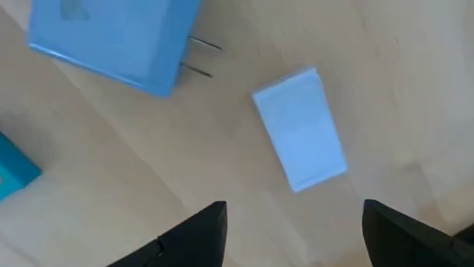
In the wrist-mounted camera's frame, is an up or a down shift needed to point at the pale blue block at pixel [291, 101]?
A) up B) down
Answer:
A) up
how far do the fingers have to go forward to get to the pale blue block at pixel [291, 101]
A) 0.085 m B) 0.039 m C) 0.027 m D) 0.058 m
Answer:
D) 0.058 m
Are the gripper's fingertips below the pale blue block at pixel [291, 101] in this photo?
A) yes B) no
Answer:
A) yes
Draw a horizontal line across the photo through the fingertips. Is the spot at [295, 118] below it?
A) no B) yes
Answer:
A) no
